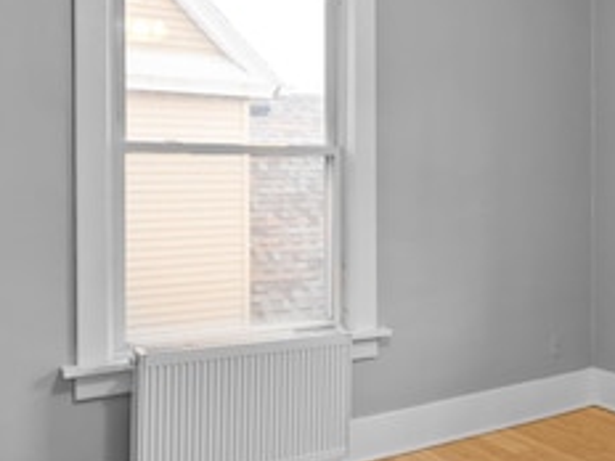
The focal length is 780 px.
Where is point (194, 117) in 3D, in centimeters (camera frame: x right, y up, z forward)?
(-44, 48, 341)

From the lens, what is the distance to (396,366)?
3817 millimetres

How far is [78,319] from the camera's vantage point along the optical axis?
3213mm

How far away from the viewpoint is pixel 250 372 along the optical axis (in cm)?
335

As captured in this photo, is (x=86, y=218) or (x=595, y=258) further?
(x=595, y=258)

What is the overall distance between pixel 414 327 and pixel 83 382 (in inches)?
59.0

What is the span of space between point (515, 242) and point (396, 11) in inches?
54.0

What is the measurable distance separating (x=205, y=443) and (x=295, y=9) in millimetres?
1885

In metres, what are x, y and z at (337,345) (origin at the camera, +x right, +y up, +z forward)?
(0.16, -0.50, 3.51)

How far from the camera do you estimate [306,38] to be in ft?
11.8

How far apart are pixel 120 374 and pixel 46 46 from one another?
1.28m

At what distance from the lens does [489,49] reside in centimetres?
395

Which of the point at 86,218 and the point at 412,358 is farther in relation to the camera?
the point at 412,358

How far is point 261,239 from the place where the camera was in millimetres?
3572

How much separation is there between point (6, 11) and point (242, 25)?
2.93ft

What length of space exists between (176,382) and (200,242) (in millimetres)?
586

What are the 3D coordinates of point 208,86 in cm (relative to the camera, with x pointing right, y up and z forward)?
(-39, 62, 343)

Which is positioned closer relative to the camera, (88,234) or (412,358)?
(88,234)

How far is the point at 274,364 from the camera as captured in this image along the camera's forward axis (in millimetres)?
3393

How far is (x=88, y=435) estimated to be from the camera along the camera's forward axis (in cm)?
328

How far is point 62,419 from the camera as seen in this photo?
3243 mm
